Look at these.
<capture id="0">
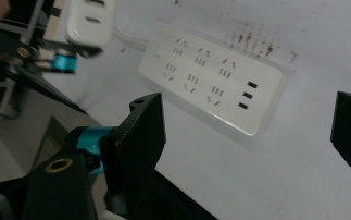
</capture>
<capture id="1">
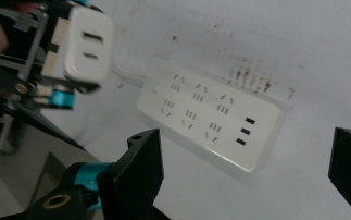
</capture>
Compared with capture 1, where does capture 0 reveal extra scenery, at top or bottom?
bottom
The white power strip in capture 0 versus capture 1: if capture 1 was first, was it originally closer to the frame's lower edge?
yes
